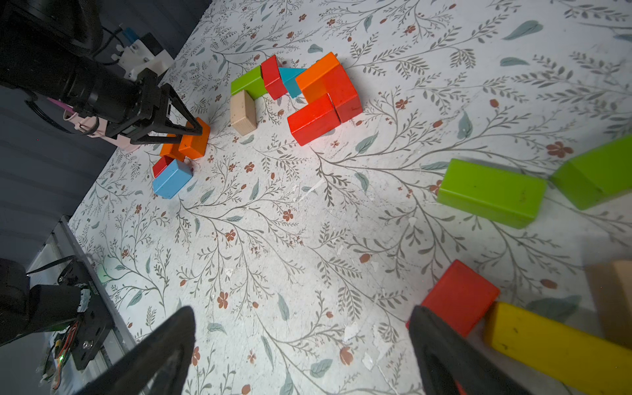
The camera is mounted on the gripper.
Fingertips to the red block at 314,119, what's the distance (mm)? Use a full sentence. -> The gap between the jaw tips and the red block at 314,119 is about 220 millimetres.
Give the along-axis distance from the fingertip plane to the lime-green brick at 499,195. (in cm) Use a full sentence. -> The along-axis distance from the fingertips to the lime-green brick at 499,195 works out to 8.5 centimetres.
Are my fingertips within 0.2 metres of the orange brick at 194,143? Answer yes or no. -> No
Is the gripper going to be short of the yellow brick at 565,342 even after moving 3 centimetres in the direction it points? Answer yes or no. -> No
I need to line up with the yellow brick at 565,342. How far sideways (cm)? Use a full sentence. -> The off-center distance of the yellow brick at 565,342 from the gripper centerline is 14.7 centimetres to the right.
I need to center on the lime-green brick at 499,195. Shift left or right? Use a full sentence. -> To bring the tool in line with the lime-green brick at 499,195, nudge it right.
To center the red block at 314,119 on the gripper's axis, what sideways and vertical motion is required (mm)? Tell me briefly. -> Shift 8 millimetres to the right and 42 millimetres up.
